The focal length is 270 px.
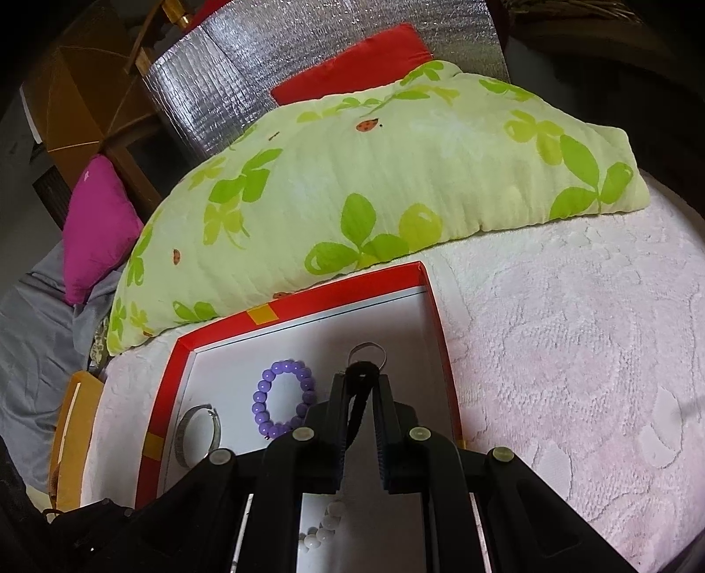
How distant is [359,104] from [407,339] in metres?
0.39

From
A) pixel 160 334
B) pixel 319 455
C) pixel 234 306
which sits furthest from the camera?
pixel 160 334

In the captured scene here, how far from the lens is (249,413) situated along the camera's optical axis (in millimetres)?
184

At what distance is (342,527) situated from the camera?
0.374 ft

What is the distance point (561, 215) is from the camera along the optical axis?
0.18 meters

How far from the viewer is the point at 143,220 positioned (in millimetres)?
587

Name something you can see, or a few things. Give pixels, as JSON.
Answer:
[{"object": "black tie", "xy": [359, 397]}, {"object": "yellow box", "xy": [73, 437]}, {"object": "small silver ring", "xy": [368, 353]}, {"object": "purple bracelet", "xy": [282, 399]}]

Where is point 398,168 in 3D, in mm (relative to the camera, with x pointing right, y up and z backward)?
(32, 108, -184)

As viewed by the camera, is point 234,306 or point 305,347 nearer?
point 305,347

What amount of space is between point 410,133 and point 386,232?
0.277 ft

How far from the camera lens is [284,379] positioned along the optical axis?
19.0 cm

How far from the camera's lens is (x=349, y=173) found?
195 millimetres

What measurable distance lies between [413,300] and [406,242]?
0.06 meters

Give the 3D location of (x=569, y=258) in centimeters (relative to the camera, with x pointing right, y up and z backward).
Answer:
(17.0, 4.3, -16.5)

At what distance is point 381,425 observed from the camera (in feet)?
0.28

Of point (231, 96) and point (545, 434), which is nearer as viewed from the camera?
point (545, 434)

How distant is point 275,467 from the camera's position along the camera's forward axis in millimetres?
64

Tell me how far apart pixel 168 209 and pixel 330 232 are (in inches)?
10.94
